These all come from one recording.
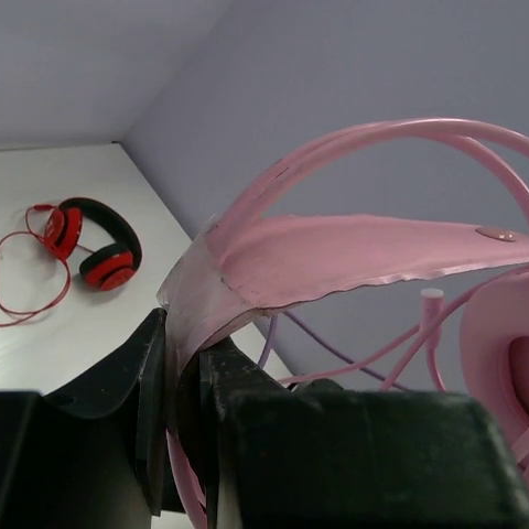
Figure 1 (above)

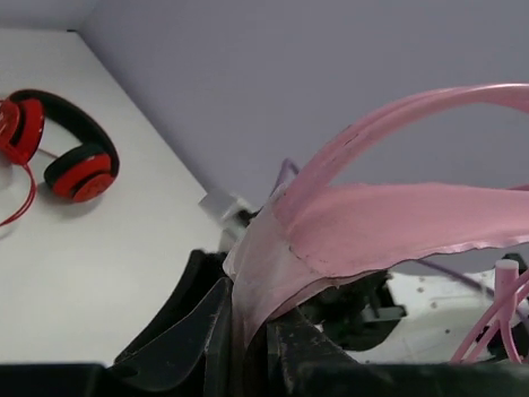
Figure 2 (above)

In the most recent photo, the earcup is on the left.
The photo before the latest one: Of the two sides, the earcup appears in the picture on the left.
